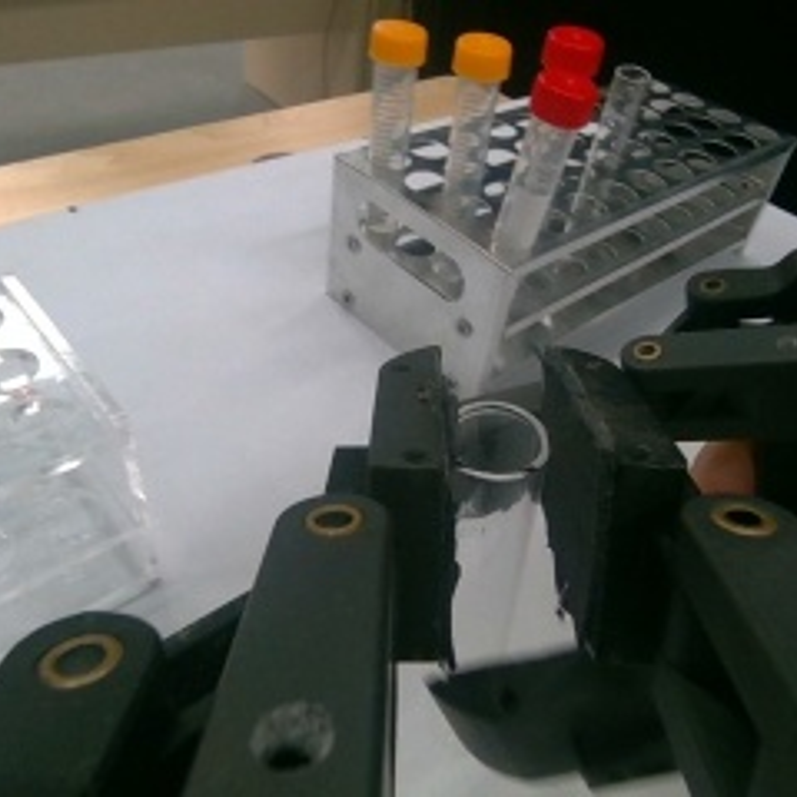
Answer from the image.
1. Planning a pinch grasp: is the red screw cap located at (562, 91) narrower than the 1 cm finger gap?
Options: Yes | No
No
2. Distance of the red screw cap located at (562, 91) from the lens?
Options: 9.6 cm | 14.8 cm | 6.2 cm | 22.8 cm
22.8 cm
